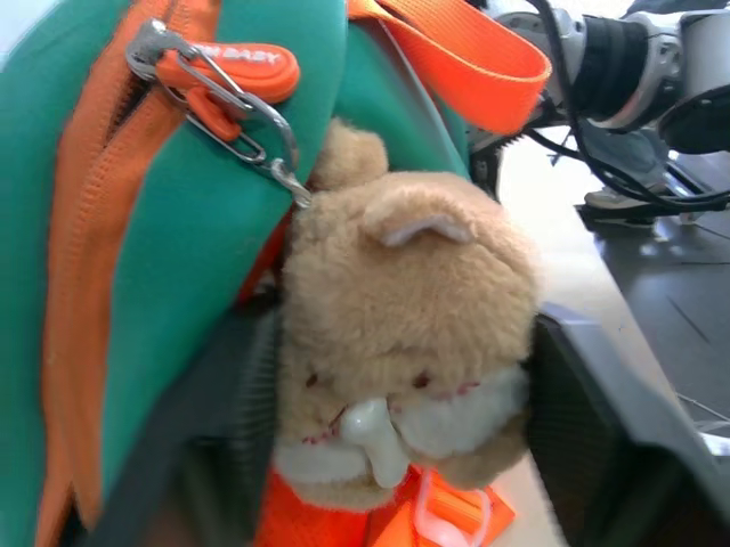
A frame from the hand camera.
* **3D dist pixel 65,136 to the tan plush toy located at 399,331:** 7.6 centimetres
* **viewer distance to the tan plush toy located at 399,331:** 8.1 centimetres
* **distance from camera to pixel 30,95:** 8.9 centimetres
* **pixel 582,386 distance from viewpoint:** 6.8 centimetres
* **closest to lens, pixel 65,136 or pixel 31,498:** pixel 65,136
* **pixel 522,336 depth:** 8.2 centimetres
